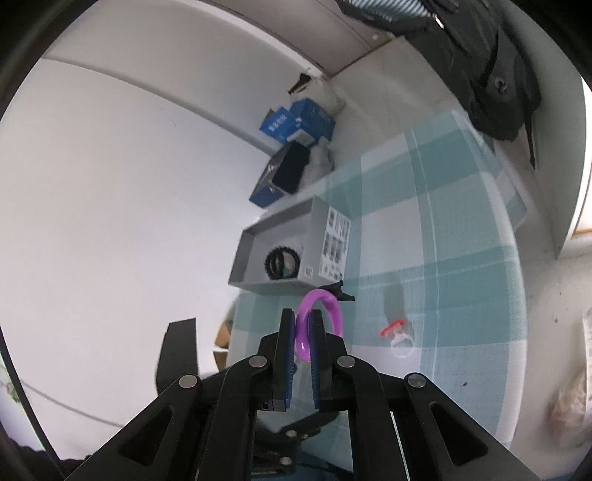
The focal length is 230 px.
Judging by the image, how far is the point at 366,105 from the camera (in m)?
1.146

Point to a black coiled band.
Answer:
(281, 263)

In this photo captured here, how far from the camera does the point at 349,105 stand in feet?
4.304

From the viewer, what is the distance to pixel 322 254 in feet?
0.767

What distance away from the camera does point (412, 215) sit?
0.670 feet

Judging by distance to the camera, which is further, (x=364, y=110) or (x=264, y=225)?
(x=364, y=110)

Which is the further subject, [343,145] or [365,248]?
[343,145]

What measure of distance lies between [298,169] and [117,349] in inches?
49.05

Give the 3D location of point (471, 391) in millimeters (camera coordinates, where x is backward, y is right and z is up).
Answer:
(-105, 120, -95)

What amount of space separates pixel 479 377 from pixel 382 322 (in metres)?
0.104

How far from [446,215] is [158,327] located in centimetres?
110.7

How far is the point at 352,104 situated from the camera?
1273 mm

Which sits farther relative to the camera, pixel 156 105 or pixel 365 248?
pixel 156 105

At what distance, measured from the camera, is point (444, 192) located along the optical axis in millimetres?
180

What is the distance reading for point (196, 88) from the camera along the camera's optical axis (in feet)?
3.449

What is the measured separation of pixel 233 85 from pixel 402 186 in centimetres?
162.2

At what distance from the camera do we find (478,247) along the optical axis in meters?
0.141

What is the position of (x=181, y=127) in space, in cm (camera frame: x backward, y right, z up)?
(-98.5, -66.9, 71.3)
